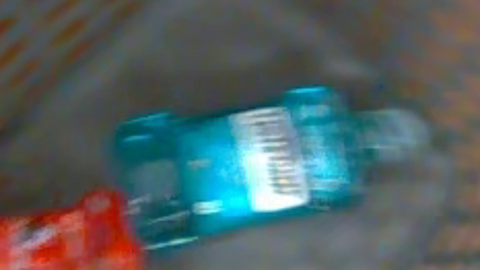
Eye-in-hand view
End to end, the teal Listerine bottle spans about 18.8 centimetres.
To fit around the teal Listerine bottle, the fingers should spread 6.3 centimetres.
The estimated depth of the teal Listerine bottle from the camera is 37.2 centimetres.
